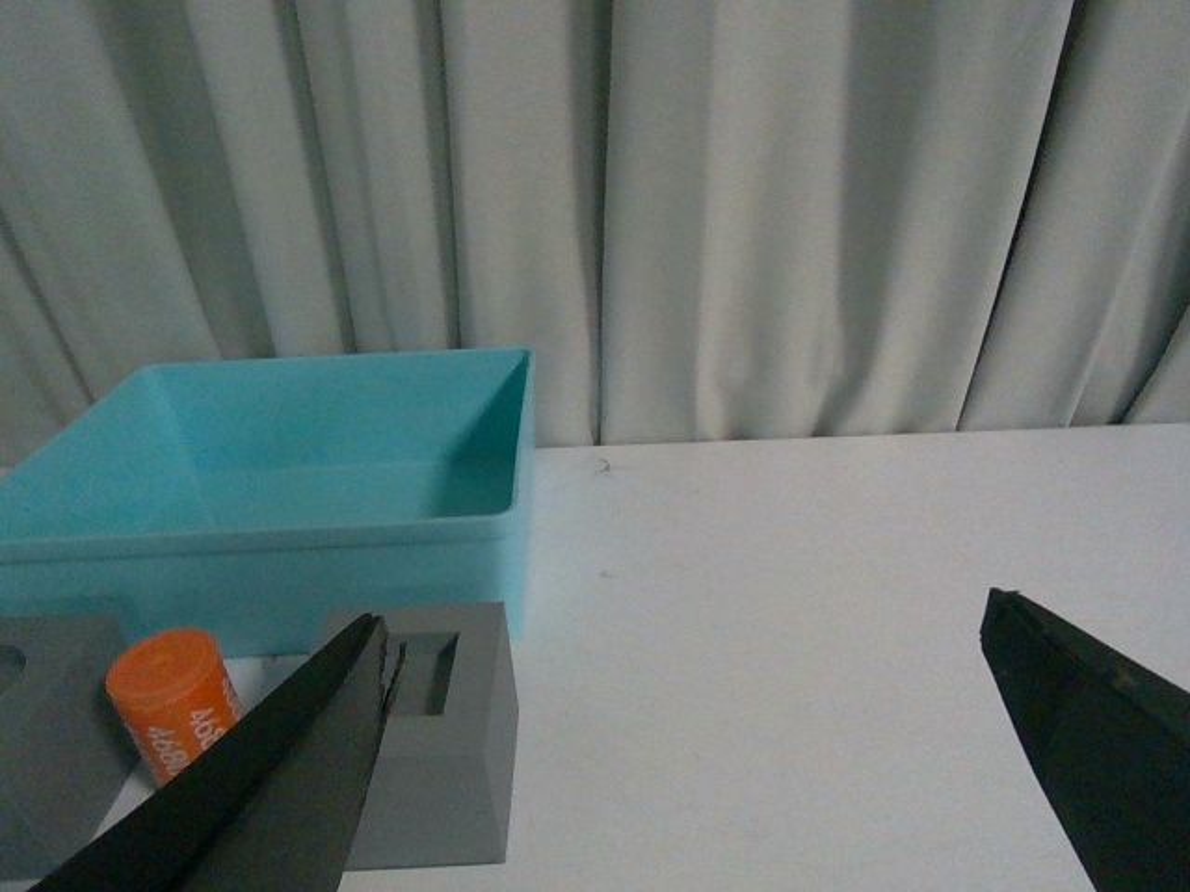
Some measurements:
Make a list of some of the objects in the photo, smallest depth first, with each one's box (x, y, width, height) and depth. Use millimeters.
gray block: [325, 602, 194, 268], 301 mm
orange pill bottle: [106, 628, 136, 156], 325 mm
gray block: [0, 615, 138, 264], 333 mm
gray curtain: [0, 0, 1190, 465], 539 mm
teal plastic bin: [0, 349, 534, 307], 594 mm

